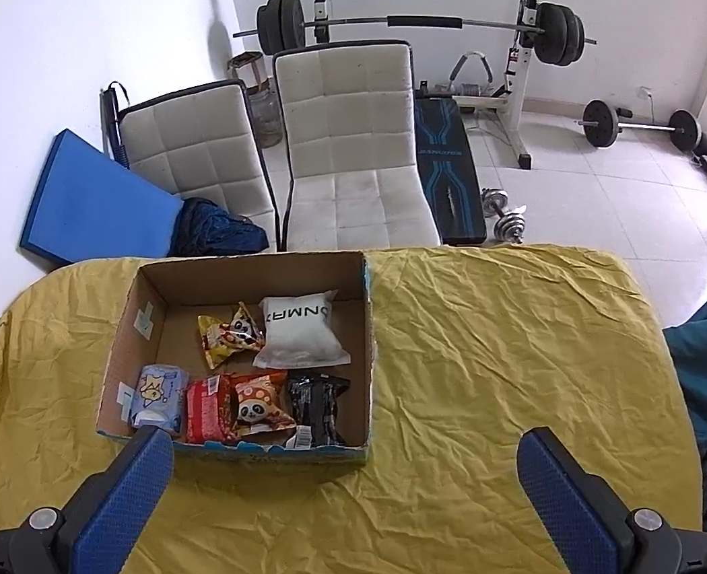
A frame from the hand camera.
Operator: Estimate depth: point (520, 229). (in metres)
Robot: 1.49 m.
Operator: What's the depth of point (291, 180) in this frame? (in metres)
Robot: 1.23 m.
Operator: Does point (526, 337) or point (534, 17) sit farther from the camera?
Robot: Point (534, 17).
